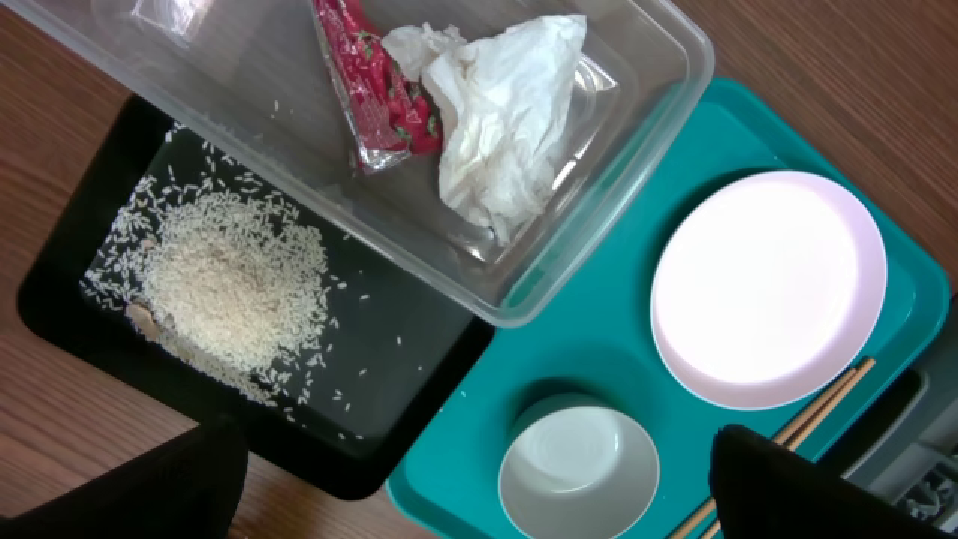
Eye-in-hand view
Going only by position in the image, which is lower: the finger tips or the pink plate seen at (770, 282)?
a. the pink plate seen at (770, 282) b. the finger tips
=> b
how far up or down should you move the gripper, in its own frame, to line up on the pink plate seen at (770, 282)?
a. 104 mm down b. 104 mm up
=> a
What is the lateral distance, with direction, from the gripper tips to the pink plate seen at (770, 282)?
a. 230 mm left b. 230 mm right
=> b
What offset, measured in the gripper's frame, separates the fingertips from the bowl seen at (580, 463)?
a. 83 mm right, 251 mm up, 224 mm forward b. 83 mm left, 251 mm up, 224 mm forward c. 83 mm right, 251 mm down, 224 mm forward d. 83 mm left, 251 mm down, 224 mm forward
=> c
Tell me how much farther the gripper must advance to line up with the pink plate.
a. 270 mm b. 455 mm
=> a
